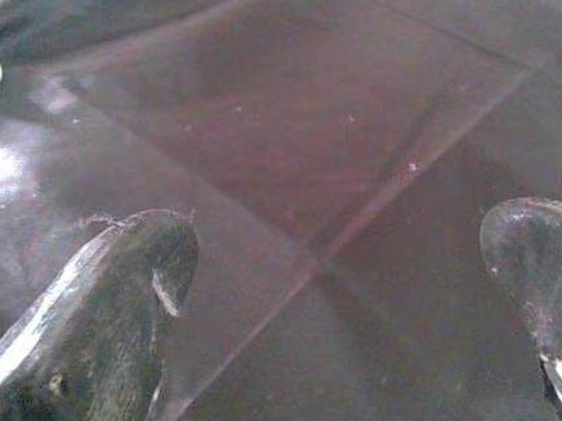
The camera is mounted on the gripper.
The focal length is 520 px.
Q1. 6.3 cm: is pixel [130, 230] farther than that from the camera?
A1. Yes

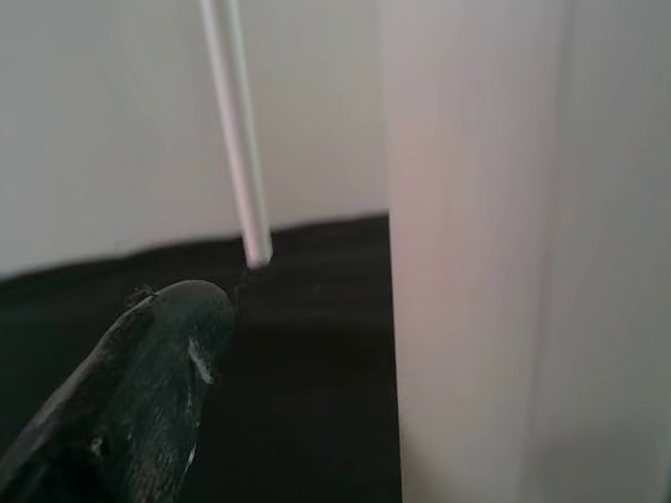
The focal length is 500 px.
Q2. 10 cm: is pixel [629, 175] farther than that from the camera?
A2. No

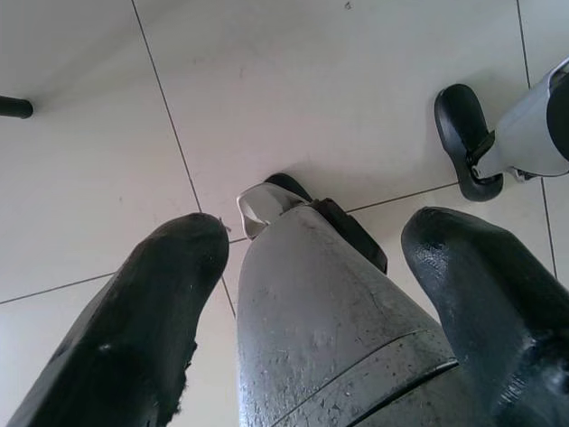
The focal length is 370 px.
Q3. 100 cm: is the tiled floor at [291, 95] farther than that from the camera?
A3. No

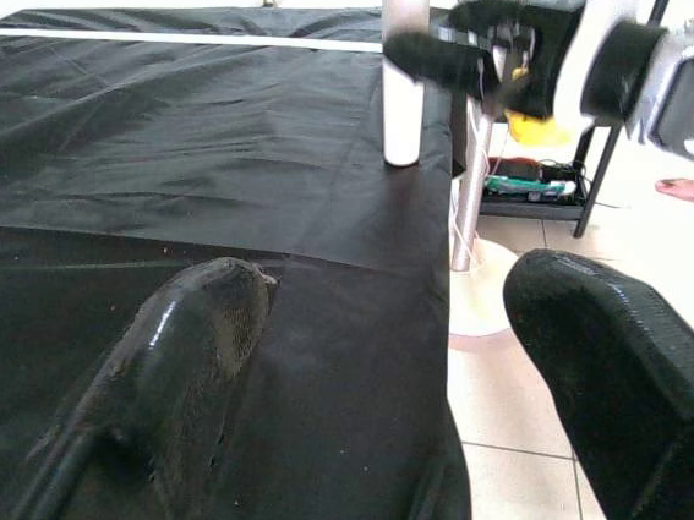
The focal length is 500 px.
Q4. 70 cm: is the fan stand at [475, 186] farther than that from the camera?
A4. Yes

